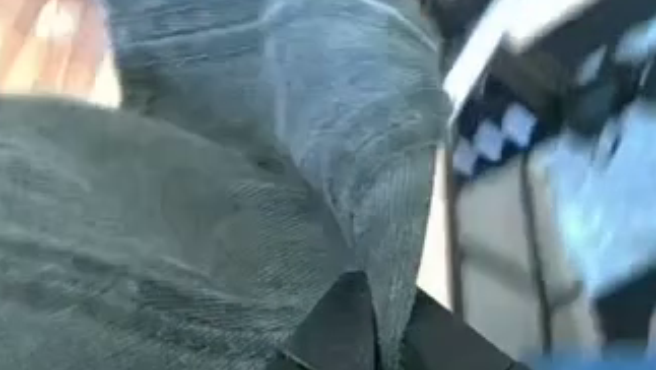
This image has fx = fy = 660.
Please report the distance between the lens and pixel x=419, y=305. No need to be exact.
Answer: 9 centimetres
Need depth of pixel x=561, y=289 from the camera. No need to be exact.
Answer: 258 centimetres
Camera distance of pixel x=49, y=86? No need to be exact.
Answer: 37 centimetres
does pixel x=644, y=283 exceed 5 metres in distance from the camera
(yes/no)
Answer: no
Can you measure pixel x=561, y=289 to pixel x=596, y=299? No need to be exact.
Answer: 14 centimetres
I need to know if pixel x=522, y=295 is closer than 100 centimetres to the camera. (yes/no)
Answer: no
